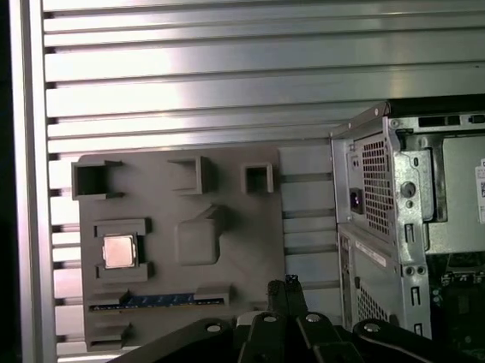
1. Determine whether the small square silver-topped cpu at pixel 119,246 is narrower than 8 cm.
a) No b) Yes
b) Yes
